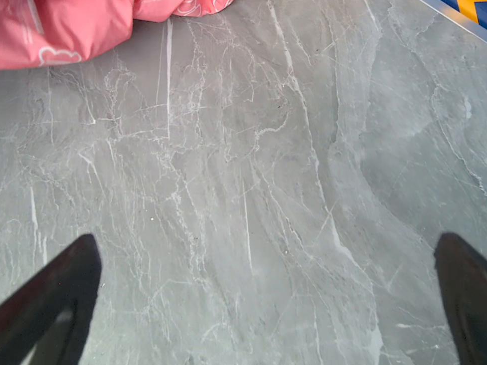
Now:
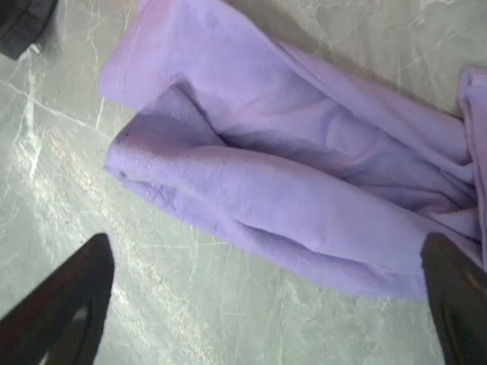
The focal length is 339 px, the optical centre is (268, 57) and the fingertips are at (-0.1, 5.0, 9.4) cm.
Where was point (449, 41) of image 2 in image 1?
[280, 161]
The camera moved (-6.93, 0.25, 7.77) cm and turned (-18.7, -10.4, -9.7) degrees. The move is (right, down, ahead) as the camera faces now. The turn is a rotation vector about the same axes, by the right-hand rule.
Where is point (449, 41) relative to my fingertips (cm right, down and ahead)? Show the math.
Same point in image 1: (280, 161)
Lens distortion: small
Corrected for the turn = (280, 161) rotated by (18.7, 10.4, 9.7) degrees = (333, 54)
Disparity in x = 333 − 449 = -116 px
Pixels from centre = 333 − 268 = 65 px
Depth = (focal length × move right − pixels from centre × move ahead) / disparity = (339 × (-6.93) − 65 × 7.77) / (-116) = (-2349.27 − 505.05) / (-116) = -2854.32 / (-116) = 24.6 cm
Right of the camera = (x − centre x) × depth / focal length = (449 − 268) × 24.6 / 339 = 13.1 cm
Down from the camera = (y − centre y) × depth / focal length = (41 − 57) × 24.6 / 339 = -1.2 cm
From the fingertips = (right, down, depth) − fingertips = (13.1, -1.2, 24.6) − (-0.1, 5.0, 9.4) = (13.2, -6.2, 15.2) cm
Would the fingertips close on that exact spot? no
